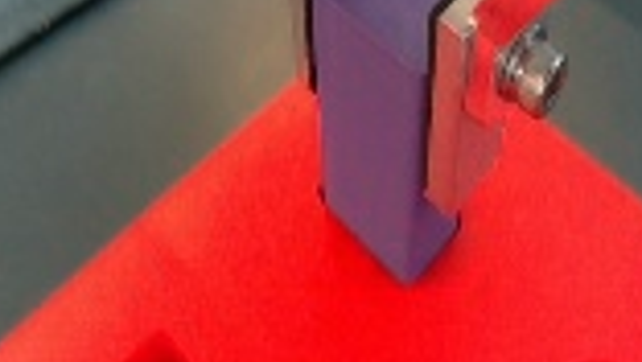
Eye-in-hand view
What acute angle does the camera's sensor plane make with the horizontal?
about 41 degrees
